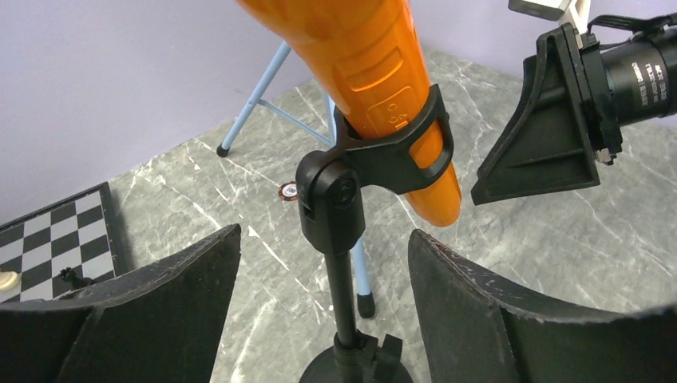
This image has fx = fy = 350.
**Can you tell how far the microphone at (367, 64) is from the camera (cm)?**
9.8 cm.

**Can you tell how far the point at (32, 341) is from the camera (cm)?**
5.0 cm.

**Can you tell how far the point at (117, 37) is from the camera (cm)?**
51.2 cm.

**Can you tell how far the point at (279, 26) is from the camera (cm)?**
8.6 cm.

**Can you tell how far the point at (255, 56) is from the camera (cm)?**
66.6 cm.

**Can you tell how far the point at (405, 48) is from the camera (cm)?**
10.1 cm.

